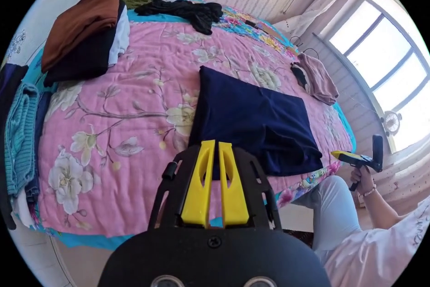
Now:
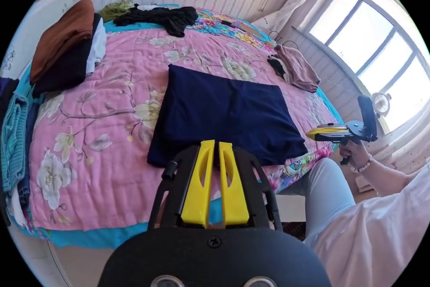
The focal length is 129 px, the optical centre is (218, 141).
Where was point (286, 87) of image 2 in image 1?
[307, 98]
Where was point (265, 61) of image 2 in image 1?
[288, 69]
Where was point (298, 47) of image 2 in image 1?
[318, 55]
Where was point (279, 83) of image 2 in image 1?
[301, 93]
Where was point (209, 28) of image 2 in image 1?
[234, 27]
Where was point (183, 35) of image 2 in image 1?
[210, 33]
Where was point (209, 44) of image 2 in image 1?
[236, 45]
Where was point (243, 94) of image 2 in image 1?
[271, 104]
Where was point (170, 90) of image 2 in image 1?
[203, 95]
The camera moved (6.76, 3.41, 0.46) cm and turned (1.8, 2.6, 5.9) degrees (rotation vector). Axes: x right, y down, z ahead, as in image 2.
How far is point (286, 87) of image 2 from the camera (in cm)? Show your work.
In image 1: (307, 98)
Lens distortion: too large to triangulate
Depth by eye ~ 63.5 cm
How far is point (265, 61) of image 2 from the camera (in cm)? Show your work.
In image 1: (288, 69)
Lens distortion: too large to triangulate
Depth by eye ~ 70.6 cm
